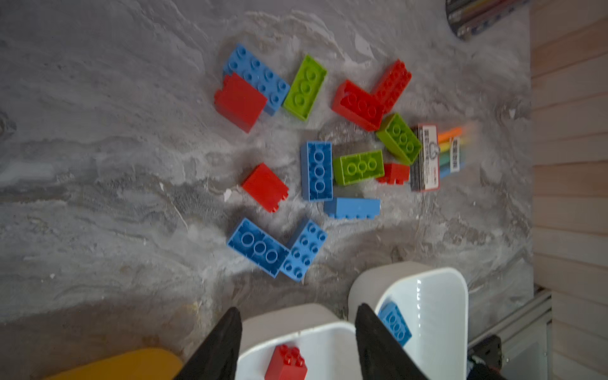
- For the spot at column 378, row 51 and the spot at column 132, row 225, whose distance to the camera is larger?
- the spot at column 378, row 51
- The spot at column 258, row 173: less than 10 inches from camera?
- yes
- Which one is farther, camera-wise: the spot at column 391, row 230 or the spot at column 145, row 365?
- the spot at column 391, row 230
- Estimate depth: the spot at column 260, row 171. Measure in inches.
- 8.4 inches
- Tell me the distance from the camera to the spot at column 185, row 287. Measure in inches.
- 8.8 inches
